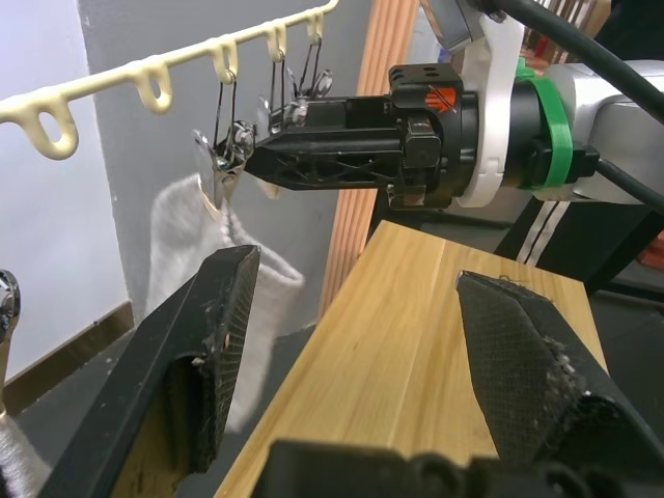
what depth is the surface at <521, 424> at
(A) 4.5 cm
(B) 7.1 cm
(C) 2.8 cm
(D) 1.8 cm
(B) 7.1 cm
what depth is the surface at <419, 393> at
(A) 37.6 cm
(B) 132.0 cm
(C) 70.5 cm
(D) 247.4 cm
(A) 37.6 cm
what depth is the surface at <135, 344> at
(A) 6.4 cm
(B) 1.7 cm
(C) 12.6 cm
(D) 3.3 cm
(A) 6.4 cm
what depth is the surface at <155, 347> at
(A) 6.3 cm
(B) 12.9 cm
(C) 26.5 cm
(A) 6.3 cm
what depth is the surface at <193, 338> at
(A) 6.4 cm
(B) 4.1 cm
(A) 6.4 cm
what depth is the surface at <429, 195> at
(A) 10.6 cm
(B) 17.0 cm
(B) 17.0 cm
